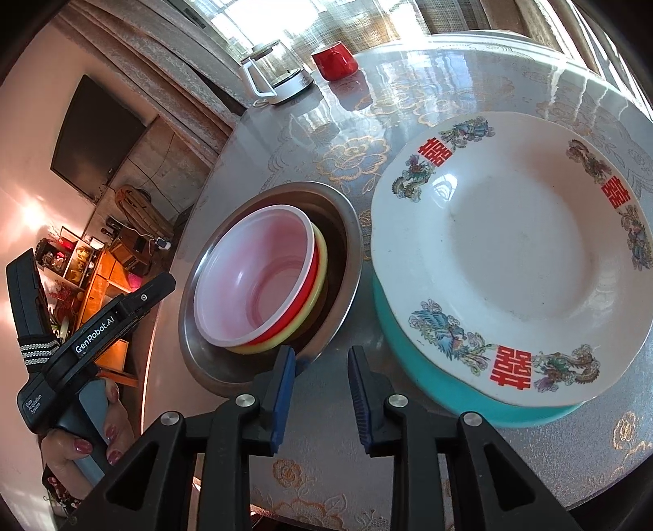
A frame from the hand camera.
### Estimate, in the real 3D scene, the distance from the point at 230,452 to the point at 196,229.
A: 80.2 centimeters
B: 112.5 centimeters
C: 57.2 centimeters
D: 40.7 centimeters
D

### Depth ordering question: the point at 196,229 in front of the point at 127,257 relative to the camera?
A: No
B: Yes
B

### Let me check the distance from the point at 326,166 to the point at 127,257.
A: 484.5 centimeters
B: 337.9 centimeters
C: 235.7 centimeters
C

